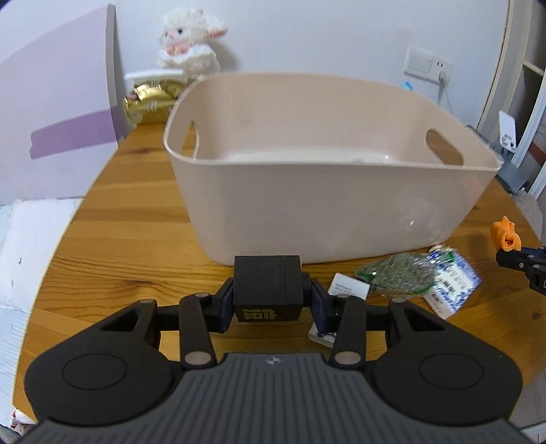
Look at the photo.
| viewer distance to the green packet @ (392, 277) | 18.6 centimeters |
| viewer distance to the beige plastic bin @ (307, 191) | 14.8 centimeters |
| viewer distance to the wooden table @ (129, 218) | 25.6 centimeters |
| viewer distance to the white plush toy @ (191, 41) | 41.3 centimeters |
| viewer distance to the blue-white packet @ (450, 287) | 18.4 centimeters |
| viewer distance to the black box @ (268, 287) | 12.7 centimeters |
